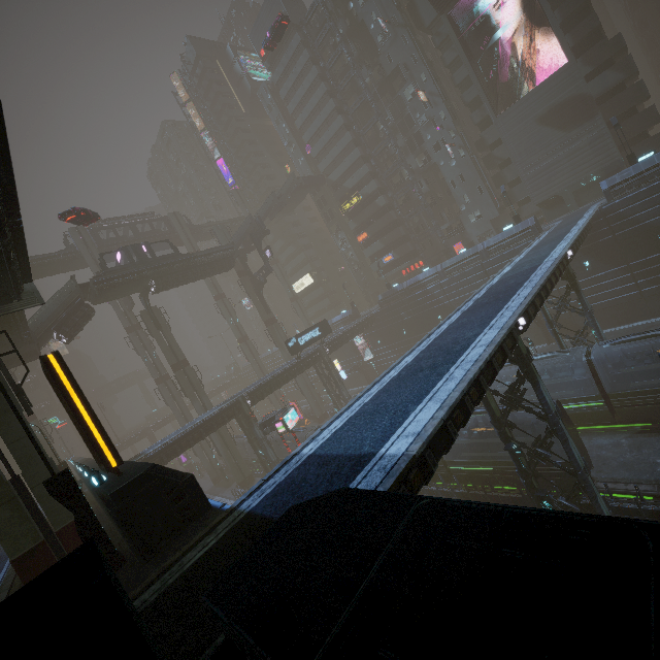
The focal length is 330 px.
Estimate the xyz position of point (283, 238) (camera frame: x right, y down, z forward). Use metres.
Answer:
(-11.19, -21.76, 78.69)

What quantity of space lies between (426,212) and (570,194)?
20808 millimetres

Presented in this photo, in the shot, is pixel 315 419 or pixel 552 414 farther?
pixel 315 419

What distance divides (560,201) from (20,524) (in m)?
56.1

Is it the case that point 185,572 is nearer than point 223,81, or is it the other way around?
point 185,572

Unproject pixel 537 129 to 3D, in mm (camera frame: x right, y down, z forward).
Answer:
(25620, -24730, 40688)

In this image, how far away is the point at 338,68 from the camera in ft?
181

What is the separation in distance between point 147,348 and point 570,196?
205 feet

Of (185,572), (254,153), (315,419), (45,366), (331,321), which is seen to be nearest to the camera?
(185,572)

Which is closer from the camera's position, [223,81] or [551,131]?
[551,131]

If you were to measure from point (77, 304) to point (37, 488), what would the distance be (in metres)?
28.6

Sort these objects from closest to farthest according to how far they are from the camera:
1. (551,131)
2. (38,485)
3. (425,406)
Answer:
(425,406)
(38,485)
(551,131)

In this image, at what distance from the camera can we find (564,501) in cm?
1608

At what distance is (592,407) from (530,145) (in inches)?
1390

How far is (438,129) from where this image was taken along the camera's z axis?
4909 centimetres

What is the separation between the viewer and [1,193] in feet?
33.6

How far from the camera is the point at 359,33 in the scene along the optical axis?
172 feet

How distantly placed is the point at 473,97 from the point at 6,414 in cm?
5861

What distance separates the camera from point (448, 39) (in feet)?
150

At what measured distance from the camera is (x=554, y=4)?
38156mm

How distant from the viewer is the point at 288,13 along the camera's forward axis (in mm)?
54000

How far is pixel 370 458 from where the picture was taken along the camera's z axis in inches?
297

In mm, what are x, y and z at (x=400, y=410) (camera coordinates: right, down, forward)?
(1982, 2271, 9258)
